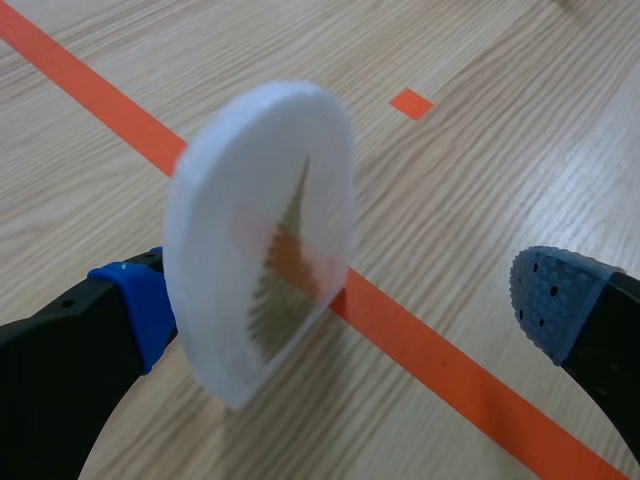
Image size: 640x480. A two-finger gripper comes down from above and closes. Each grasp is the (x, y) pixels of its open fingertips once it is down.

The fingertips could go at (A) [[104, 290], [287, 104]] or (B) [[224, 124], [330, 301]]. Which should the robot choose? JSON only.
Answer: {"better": "B", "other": "slips"}

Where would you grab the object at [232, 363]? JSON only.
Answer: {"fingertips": [[152, 328], [339, 131]]}

